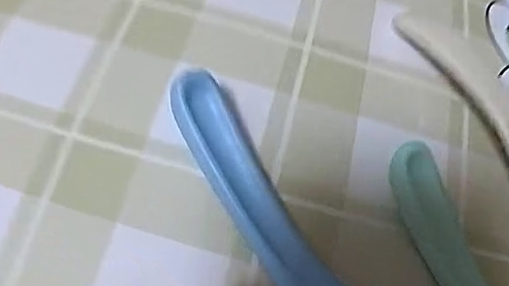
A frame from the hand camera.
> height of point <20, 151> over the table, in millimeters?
0 mm.
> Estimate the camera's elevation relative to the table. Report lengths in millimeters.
152 mm.
